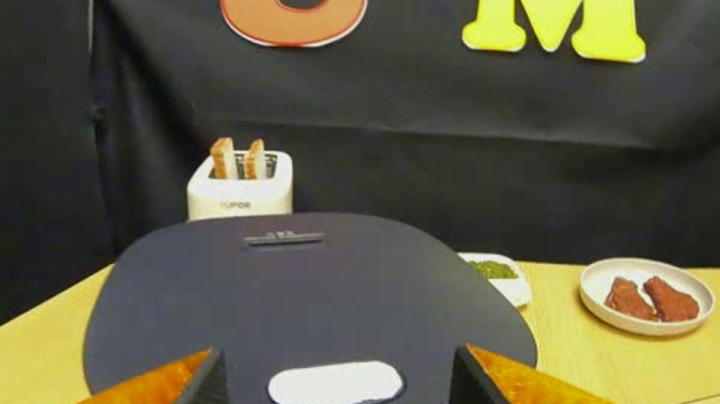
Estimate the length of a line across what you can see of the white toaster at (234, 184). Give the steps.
Actual size ~ 12.3 cm
Opposite edges: (187, 188), (293, 181)
Apparent size = sqrt((293 - 187)**2 + (188 - 181)**2) = 106 px
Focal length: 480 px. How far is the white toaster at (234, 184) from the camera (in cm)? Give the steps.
Depth = focal length * actual size / apparent size = 480 * 12.3 / 106 = 55.7 cm
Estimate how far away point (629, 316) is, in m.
0.425
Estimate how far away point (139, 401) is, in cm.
10.2
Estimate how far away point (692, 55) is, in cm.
67.5
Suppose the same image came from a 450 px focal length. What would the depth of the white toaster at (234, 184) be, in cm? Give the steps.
Depth = focal length * actual size / apparent size = 450 * 12.3 / 106 = 52.2 cm
